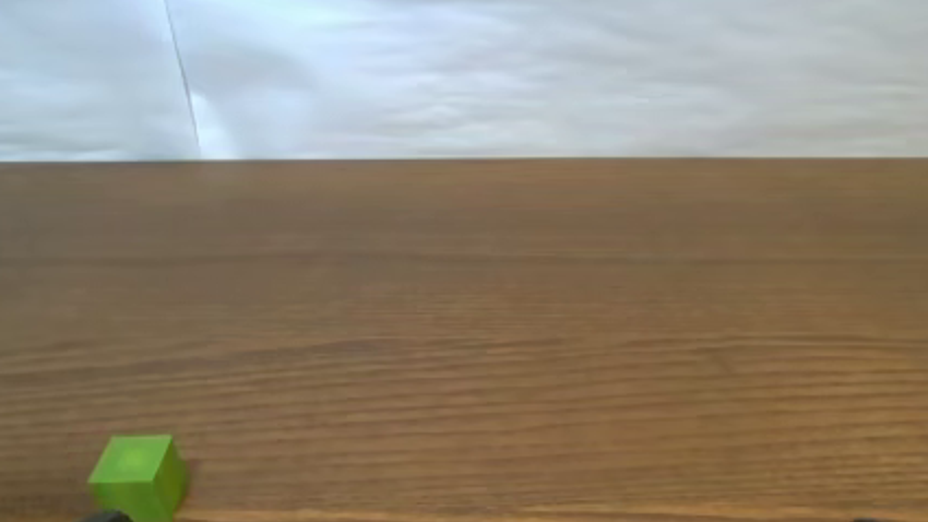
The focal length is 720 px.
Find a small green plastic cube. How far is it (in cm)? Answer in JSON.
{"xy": [140, 472], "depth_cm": 28.9}
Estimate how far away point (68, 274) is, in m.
0.47
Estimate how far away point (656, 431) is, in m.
0.34
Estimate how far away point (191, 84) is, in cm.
58.1
